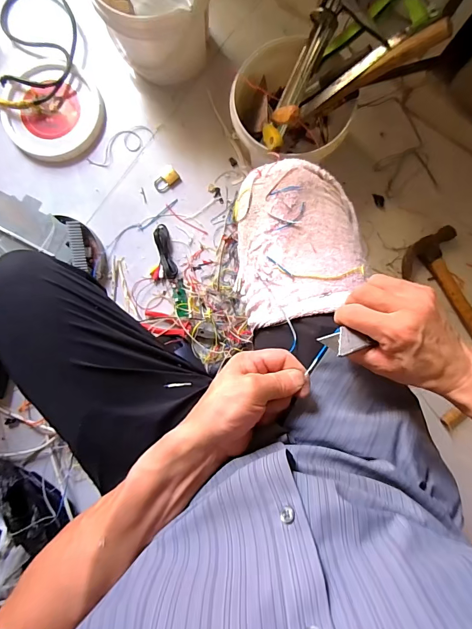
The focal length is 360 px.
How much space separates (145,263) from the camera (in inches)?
31.52

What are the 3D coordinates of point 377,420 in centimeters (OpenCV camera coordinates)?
(14.3, 10.6, 36.7)

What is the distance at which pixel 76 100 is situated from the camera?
79.9 centimetres

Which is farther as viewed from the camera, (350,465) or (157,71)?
(157,71)

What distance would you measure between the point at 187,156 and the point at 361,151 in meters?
0.392

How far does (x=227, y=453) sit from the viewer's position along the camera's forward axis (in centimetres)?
32.8

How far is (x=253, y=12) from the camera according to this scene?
0.791 meters

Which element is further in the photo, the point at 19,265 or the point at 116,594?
the point at 19,265

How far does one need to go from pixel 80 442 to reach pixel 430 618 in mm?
353

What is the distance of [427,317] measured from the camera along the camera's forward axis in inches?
12.33

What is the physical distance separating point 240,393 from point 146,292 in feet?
1.781

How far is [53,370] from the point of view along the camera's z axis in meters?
0.399

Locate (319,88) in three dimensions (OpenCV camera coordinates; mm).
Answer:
(153, -418, 638)

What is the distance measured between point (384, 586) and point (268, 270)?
1.020 ft

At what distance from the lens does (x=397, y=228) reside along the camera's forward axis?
782 mm

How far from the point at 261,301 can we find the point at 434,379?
0.209 metres

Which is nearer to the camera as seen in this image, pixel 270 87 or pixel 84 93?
pixel 270 87

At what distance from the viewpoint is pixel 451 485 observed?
0.391 metres

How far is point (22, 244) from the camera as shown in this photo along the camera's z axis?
2.526 ft

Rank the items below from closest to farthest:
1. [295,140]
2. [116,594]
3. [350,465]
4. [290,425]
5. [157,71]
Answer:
[116,594] < [350,465] < [290,425] < [157,71] < [295,140]

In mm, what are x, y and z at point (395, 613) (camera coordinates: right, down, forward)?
(86, 162, 203)

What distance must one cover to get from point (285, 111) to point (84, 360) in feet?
1.661

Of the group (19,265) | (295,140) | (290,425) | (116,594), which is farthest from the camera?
(295,140)
